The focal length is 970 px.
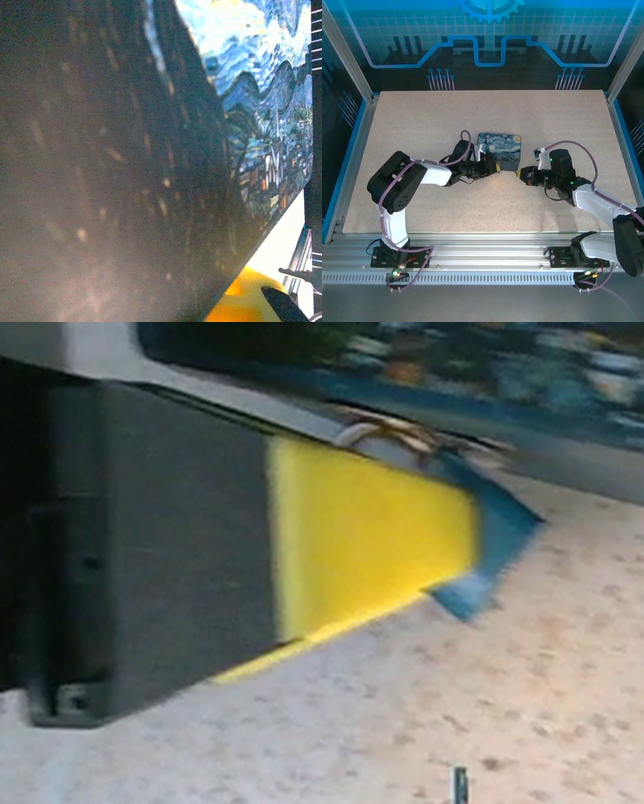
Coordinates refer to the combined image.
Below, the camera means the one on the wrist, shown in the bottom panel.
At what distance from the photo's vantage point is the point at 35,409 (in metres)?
0.183

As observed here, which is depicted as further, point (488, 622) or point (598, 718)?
point (488, 622)

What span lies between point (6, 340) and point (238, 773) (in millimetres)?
143

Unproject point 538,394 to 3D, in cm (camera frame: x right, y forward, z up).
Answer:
(2.9, 12.7, 2.2)

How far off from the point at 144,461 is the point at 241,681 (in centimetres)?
14.0

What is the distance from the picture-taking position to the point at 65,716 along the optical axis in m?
0.183

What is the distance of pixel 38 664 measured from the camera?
0.183 metres

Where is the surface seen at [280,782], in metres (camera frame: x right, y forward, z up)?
(-0.011, 0.273, -0.062)

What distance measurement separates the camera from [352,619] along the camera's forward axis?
16.6 cm

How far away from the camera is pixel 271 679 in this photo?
28.7 centimetres

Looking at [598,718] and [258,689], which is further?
[258,689]

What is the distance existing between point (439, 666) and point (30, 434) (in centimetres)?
10.7

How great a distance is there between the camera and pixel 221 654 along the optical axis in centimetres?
16.8

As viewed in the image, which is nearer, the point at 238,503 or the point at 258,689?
the point at 238,503

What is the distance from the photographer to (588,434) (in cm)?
11.8

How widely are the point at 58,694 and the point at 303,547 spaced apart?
56 millimetres

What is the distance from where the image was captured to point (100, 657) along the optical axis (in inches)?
7.11

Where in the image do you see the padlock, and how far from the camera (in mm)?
(486,550), 177 mm
